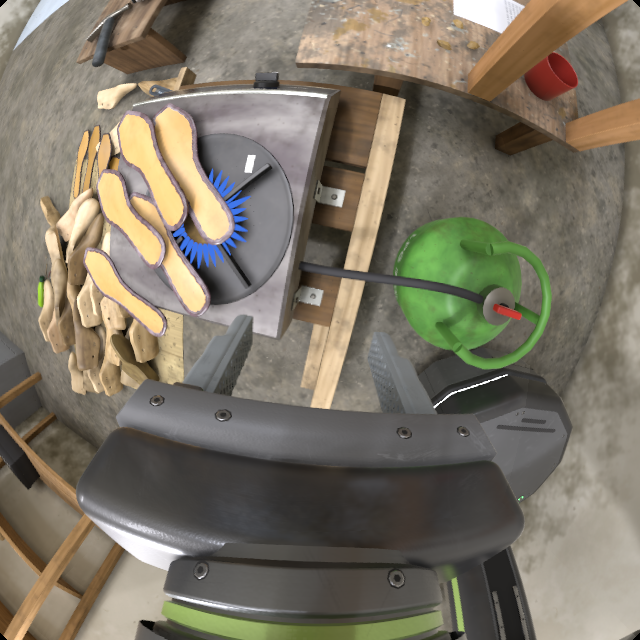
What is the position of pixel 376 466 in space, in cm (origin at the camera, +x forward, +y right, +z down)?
(6.0, 1.4, 3.7)

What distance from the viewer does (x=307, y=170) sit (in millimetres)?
293

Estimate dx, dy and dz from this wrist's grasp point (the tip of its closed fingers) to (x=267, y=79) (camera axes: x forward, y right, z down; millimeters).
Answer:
(113, -71, -360)

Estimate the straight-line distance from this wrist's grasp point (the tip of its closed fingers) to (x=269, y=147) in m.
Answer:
0.27

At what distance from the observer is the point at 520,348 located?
0.32 m

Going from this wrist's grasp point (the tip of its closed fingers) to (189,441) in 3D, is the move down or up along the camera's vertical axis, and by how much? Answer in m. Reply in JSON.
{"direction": "down", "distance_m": 0.019}

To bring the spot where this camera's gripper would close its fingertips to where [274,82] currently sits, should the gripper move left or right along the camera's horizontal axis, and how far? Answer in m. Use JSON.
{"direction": "left", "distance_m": 0.060}

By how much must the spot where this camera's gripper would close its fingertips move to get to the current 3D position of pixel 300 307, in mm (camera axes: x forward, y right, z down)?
(307, -29, -33)

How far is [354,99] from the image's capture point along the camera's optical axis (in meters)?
0.34

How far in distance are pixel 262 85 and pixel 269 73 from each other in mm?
24

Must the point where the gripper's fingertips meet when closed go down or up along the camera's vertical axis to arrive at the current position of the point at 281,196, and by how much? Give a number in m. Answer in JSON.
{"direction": "up", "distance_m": 0.163}

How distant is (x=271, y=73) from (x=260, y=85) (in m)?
0.03

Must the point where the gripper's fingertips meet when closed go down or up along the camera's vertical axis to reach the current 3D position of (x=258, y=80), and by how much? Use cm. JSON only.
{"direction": "up", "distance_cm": 36.2}

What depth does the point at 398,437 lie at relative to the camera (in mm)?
68

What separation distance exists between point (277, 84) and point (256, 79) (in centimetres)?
3.4

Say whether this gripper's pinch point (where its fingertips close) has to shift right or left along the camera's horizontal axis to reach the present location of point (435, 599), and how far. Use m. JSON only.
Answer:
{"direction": "right", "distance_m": 0.026}

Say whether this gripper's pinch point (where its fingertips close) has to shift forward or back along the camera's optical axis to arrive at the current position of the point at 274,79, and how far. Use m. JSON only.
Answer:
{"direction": "forward", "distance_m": 0.112}

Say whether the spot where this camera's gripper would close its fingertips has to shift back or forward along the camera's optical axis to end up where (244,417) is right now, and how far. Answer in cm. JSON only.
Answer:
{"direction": "back", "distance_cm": 9.6}

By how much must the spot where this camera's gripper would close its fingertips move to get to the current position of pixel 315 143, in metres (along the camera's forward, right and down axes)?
(0.118, -0.001, -0.227)

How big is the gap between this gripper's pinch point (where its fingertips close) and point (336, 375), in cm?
35.8
